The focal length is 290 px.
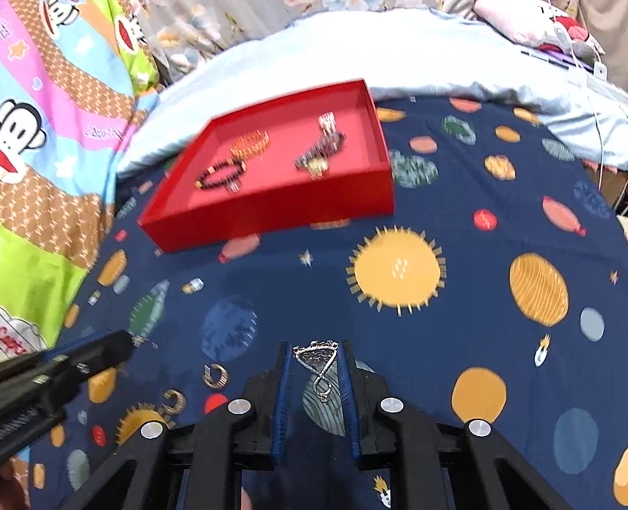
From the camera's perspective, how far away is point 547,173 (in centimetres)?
22.1

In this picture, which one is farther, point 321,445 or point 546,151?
point 546,151

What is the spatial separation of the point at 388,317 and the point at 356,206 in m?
0.09

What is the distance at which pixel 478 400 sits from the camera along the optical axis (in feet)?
0.42

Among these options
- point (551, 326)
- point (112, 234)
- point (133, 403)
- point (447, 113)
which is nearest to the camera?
point (551, 326)

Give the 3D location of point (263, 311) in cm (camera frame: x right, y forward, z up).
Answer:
(-3.7, 20.7, -4.1)

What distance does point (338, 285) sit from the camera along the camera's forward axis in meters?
0.20

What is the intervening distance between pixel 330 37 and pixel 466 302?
34.71 inches

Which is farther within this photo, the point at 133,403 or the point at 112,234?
the point at 112,234

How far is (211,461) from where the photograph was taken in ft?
0.17

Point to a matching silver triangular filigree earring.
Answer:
(317, 361)

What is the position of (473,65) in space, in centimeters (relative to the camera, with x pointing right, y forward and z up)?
(27.9, 37.4, 34.7)

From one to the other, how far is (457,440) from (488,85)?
459 millimetres

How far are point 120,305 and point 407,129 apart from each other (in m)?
0.39

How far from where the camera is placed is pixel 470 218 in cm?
20.9

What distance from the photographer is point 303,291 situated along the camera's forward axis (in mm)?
209

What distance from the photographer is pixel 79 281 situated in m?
0.37

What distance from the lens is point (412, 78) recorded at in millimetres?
357
